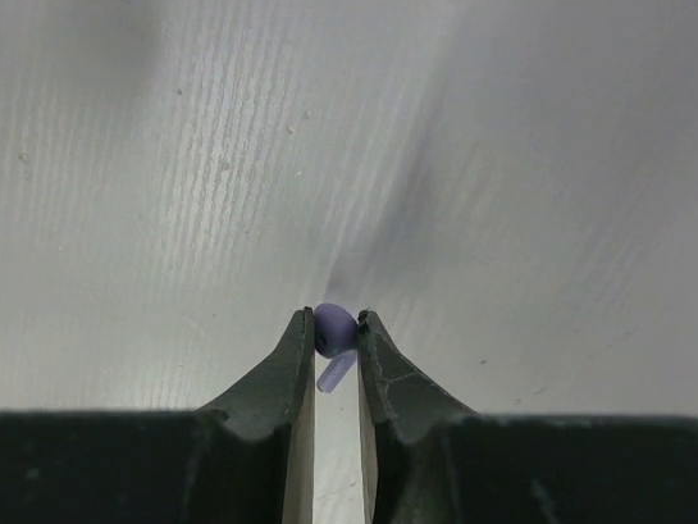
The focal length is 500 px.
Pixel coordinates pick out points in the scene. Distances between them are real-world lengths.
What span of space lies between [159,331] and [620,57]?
0.167 m

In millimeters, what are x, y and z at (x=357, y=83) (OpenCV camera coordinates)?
(3, -51, 142)

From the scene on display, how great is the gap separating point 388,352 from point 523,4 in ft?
0.324

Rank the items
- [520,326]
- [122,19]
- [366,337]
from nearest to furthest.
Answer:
[366,337], [122,19], [520,326]

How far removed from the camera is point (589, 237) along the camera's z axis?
0.154 m

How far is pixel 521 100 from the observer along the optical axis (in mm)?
141

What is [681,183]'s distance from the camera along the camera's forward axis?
0.146 m

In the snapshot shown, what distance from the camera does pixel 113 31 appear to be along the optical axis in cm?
14.1

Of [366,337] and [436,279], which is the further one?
[436,279]

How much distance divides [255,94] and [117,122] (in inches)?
1.73

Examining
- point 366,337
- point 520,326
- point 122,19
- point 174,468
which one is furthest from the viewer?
point 520,326

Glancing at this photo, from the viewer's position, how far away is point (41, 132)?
0.153 meters

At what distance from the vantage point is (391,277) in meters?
0.163

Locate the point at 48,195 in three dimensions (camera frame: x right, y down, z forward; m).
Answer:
(-0.098, -0.022, 0.160)

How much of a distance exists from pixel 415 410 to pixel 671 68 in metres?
0.123

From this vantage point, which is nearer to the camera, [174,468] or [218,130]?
[174,468]

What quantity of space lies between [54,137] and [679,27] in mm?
182

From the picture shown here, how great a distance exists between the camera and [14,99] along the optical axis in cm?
15.0

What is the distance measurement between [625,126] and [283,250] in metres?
0.107

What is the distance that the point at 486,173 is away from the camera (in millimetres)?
149

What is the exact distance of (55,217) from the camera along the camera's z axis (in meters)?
0.163

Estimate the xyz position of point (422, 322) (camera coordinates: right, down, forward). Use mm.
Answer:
(25, 20, 168)

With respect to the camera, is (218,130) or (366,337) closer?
(366,337)
